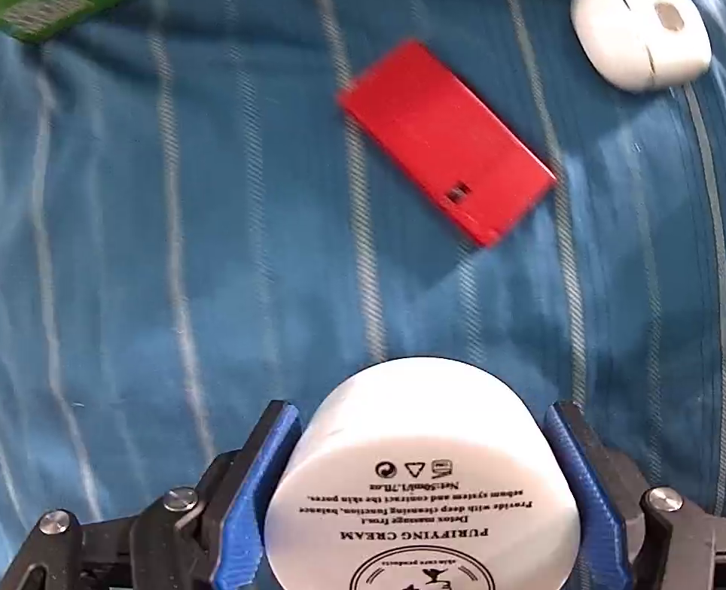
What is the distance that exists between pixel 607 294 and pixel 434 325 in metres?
0.069

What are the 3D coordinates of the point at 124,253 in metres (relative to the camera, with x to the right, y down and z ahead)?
(-0.093, -0.015, 0.160)

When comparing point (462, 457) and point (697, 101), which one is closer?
point (462, 457)

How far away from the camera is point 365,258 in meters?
0.159

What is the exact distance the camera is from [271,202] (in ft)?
0.510

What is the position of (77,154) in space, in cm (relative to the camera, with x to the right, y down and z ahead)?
(-12.1, -5.7, 15.9)

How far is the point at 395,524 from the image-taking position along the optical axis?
0.080 meters

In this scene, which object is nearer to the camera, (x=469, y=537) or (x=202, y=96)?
(x=469, y=537)

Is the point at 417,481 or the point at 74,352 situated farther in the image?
the point at 74,352

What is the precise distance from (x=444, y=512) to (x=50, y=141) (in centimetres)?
20.9

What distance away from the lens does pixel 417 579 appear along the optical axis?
0.081m

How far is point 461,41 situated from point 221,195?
0.106m

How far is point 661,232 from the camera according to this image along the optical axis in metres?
0.156

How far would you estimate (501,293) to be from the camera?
160 millimetres

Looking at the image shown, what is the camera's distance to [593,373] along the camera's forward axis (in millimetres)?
160

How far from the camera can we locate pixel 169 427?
0.161 meters

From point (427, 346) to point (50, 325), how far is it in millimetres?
159
